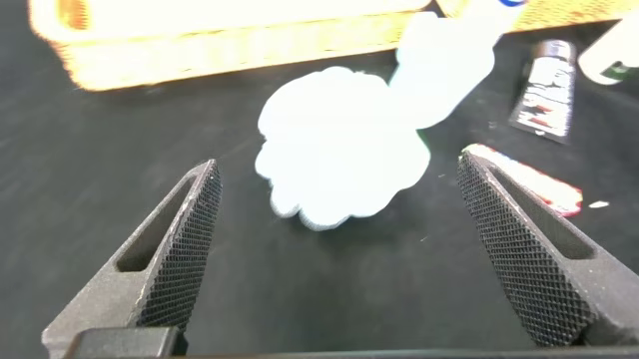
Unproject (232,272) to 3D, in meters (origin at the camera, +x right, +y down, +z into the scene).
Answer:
(-0.070, 0.081, 0.276)

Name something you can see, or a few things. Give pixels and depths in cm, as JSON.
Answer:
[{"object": "pouf", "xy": [339, 150], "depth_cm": 24.9}]

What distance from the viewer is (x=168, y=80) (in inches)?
13.69

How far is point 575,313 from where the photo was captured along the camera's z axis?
0.224 feet

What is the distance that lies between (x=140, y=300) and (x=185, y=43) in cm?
30.5

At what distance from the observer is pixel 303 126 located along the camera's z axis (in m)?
0.254

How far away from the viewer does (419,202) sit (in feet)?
1.090

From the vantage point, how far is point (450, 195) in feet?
1.124

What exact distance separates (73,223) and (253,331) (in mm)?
178

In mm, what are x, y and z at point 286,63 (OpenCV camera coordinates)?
(-33, -137, 384)

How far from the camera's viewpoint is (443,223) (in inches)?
12.86

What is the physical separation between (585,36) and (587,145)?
0.219m

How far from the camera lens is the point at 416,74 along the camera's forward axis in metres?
0.306

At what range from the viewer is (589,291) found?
0.221ft

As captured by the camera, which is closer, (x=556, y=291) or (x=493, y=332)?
(x=556, y=291)

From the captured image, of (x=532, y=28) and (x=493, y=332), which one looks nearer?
(x=493, y=332)

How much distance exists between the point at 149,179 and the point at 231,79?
0.466 feet

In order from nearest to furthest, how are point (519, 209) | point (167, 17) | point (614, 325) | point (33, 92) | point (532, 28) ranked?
1. point (614, 325)
2. point (519, 209)
3. point (33, 92)
4. point (167, 17)
5. point (532, 28)
